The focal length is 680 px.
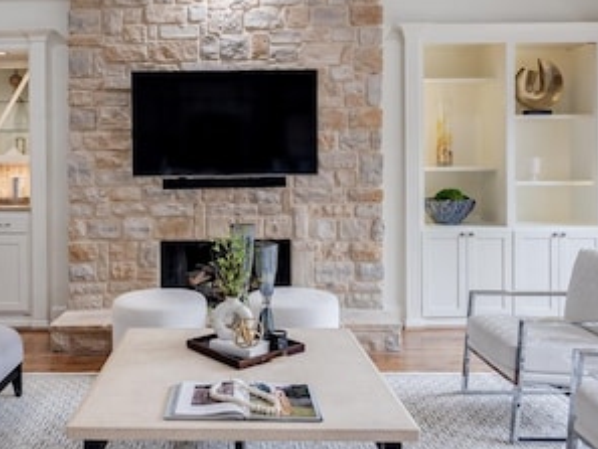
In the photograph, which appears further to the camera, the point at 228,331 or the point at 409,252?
the point at 409,252

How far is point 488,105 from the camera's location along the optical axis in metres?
5.64

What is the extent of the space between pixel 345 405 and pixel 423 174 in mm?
3257

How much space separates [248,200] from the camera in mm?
4984

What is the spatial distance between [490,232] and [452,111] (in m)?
1.07

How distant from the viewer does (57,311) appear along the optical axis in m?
5.05

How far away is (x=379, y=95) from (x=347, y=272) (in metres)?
1.32

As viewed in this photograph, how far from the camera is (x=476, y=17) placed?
5234mm

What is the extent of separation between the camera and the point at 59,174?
16.4ft

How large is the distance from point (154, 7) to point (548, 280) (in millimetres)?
3595

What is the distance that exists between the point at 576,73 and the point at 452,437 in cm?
355

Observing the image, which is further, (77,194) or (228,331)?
(77,194)

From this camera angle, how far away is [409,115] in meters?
5.21

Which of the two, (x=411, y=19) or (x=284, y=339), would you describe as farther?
(x=411, y=19)

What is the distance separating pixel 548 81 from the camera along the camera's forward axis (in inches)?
219

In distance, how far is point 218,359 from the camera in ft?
9.21

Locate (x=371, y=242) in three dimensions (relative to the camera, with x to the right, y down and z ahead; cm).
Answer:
(51, 12, 510)

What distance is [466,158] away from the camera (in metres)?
5.77

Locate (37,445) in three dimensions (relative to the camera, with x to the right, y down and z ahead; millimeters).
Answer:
(-1186, 999, 3022)

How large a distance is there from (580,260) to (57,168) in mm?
3562

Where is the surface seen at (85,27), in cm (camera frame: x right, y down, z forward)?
(-157, -145, 473)
